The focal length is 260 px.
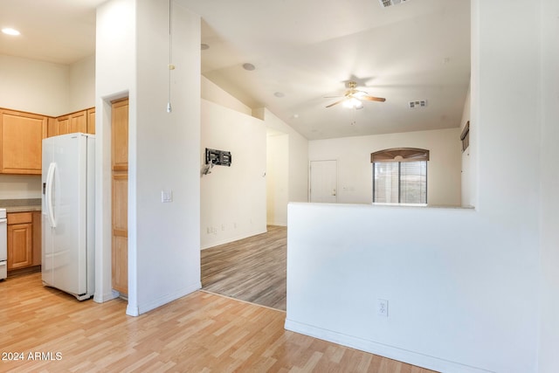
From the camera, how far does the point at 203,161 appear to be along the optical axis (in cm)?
510

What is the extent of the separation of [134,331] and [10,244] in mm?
2739

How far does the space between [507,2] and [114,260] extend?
13.0 ft

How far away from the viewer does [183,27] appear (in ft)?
10.0

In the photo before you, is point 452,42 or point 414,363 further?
point 452,42

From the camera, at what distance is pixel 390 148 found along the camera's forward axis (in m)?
8.16

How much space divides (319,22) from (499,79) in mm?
2397

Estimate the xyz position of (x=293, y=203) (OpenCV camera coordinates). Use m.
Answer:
(0.12, 0.15, 2.29)

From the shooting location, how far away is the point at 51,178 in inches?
120

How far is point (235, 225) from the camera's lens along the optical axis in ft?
19.5

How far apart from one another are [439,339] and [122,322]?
102 inches

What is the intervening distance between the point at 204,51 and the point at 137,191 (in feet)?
9.37

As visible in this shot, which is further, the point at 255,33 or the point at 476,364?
the point at 255,33

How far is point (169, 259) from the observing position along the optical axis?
2852 millimetres

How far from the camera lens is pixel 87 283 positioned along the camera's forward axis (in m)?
2.87

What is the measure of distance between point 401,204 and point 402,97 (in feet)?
15.1

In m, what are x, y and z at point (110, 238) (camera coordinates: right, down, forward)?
(-1.86, 0.57, 2.91)

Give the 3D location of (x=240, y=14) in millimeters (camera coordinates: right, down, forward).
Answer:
(-484, -2141, 3293)

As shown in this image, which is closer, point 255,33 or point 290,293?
point 290,293

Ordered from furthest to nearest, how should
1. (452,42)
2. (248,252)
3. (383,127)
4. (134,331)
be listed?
(383,127) > (248,252) > (452,42) > (134,331)

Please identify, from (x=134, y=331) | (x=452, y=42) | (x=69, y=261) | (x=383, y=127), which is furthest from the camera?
(x=383, y=127)

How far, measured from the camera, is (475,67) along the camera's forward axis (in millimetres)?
1794

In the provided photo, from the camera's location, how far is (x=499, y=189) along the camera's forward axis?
1647 mm
